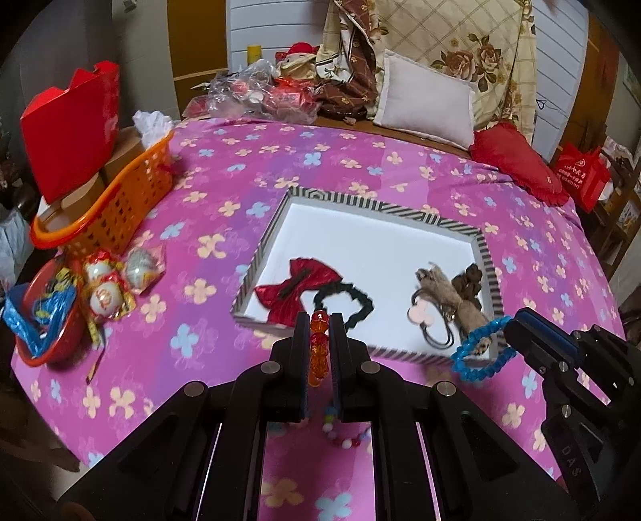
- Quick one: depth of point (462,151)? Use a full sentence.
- Relative to the camera, point (462,151) sits at a depth of 0.736m.
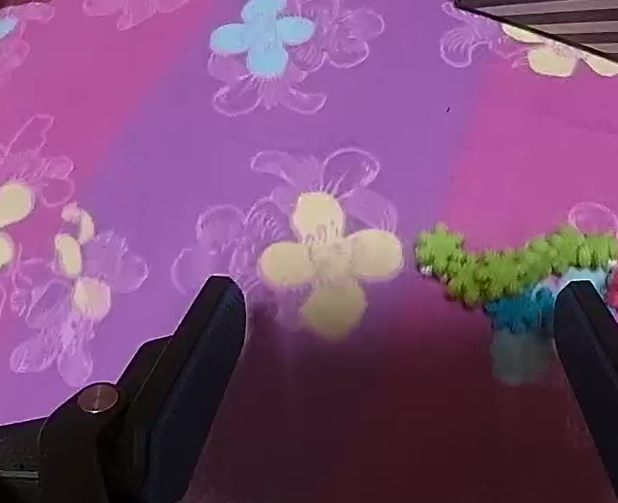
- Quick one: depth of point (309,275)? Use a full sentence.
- Relative to the camera, point (309,275) sits at a depth of 0.153m.
